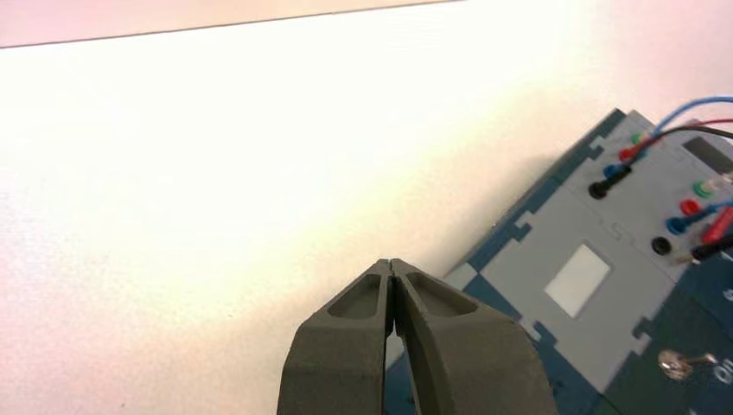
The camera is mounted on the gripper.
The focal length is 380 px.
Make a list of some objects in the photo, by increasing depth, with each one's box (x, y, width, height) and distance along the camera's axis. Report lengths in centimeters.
1. metal toggle switch: [658, 349, 59, 32]; 22.9 cm
2. gray electronic task board: [385, 111, 348, 304]; 24.5 cm

